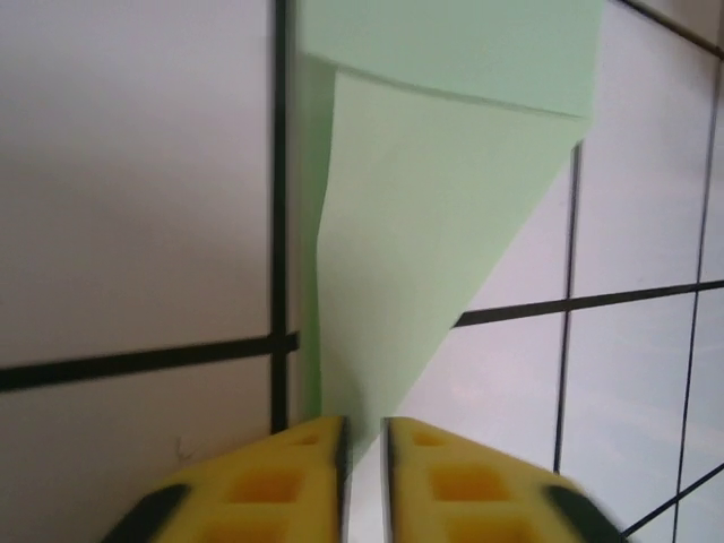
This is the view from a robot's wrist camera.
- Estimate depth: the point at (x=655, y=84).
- Approximately 16.2 centimeters.
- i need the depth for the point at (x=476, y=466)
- Approximately 7.1 centimeters.
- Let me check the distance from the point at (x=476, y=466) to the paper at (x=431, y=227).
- Approximately 5.7 centimeters.
